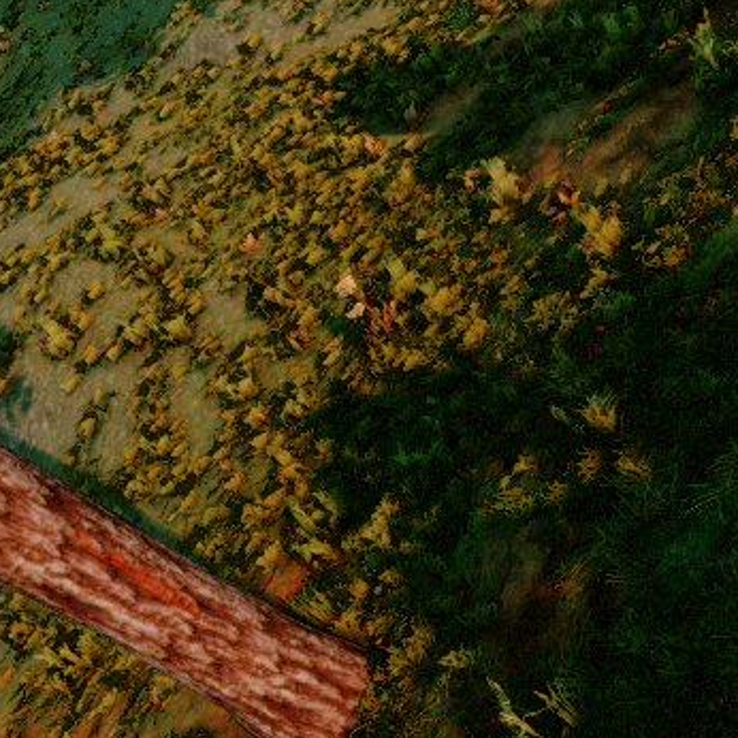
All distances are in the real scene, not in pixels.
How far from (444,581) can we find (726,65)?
413 centimetres

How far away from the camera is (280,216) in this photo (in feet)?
35.2

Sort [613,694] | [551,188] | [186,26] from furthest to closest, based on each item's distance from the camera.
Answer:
[186,26] → [551,188] → [613,694]

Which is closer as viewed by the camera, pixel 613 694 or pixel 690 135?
pixel 613 694

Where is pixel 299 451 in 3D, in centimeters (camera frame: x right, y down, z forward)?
(-68, 90, 723)

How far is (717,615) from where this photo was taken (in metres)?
2.48

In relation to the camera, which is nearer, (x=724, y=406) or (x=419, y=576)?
(x=724, y=406)

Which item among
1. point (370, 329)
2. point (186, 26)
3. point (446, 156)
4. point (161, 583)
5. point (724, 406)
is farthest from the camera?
point (186, 26)

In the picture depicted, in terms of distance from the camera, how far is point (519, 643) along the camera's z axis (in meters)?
3.48

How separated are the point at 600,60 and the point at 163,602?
21.8 ft

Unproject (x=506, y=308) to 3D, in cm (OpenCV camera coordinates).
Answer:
(126, -51, 615)

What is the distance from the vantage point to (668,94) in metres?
5.77

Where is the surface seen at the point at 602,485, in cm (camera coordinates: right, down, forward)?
(126, 63, 347)

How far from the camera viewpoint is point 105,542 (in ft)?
12.7

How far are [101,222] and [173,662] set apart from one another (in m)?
10.8

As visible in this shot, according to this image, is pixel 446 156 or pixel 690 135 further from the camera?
pixel 446 156

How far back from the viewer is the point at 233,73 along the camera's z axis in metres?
15.4

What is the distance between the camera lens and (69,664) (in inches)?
300

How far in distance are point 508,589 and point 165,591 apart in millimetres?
1981

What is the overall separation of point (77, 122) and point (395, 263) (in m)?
12.7

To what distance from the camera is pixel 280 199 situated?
37.8ft

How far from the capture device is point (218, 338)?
9.93 m

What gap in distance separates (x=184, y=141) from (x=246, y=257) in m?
4.45
